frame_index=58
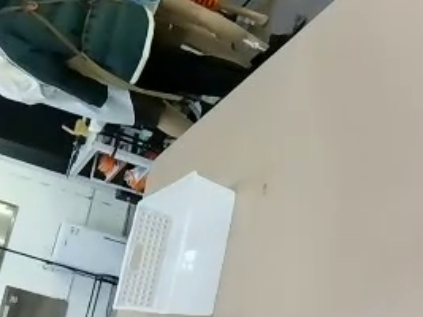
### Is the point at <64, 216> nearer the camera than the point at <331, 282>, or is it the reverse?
Depth-wise, of the point at <64, 216> and the point at <331, 282>, the nearer is the point at <331, 282>.

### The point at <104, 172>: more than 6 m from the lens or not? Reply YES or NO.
NO.

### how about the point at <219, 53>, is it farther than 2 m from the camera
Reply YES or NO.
YES.

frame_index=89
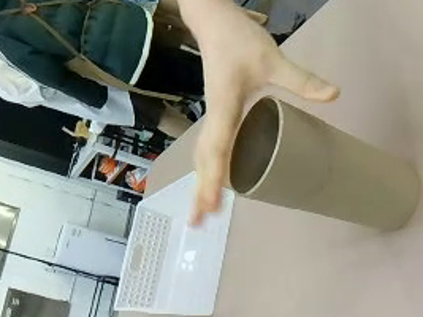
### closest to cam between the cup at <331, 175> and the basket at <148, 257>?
When the cup at <331, 175> and the basket at <148, 257> are compared by distance to the camera, the closer is the cup.

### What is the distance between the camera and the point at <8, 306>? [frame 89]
The point at <8, 306> sits 3.80 m from the camera.

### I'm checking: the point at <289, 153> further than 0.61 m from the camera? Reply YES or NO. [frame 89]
NO.

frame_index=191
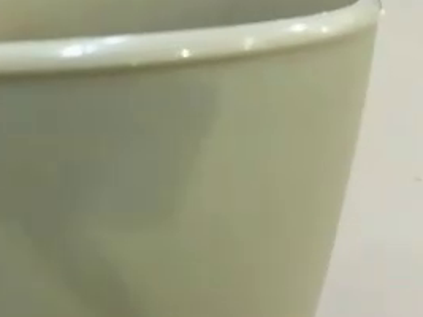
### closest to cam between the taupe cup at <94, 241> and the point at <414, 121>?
Comparing the taupe cup at <94, 241> and the point at <414, 121>, the smaller distance from the camera belongs to the taupe cup at <94, 241>.

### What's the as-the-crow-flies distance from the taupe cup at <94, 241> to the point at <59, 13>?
distance from the taupe cup at <94, 241> to the point at <59, 13> is roughly 0.07 m

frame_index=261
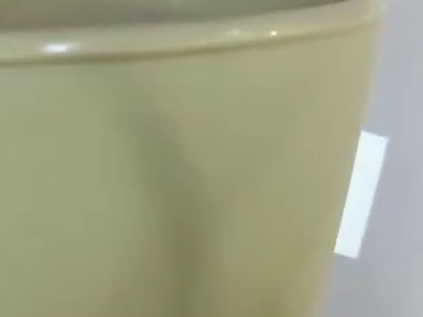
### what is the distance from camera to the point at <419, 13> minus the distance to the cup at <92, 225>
With the cup at <92, 225> set to zero depth, the point at <419, 13> sits at 0.19 m.

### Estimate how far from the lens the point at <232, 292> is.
The point at <232, 292> sits 0.07 m from the camera.

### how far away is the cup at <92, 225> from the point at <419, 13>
The distance from the point at <419, 13> to the cup at <92, 225> is 0.23 m.

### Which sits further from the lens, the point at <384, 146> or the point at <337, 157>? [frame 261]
From the camera's viewpoint, the farther of the point at <337, 157> and the point at <384, 146> is the point at <384, 146>.

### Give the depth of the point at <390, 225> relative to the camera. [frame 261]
The point at <390, 225> has a depth from the camera of 0.24 m.

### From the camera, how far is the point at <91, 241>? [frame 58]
The scene depth at the point at <91, 241> is 3.94 m.

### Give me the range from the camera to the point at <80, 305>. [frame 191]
The image puts the point at <80, 305> at a depth of 0.06 m.

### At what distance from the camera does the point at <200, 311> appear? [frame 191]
The point at <200, 311> is at a depth of 0.07 m.

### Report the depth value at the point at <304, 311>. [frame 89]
From the look of it, the point at <304, 311> is 0.61 m from the camera.

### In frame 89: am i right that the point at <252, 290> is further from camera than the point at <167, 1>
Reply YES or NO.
NO.

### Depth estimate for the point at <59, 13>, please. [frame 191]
The point at <59, 13> has a depth from the camera of 0.11 m.

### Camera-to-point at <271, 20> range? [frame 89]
Seen from the camera, the point at <271, 20> lies at a depth of 3.13 m.

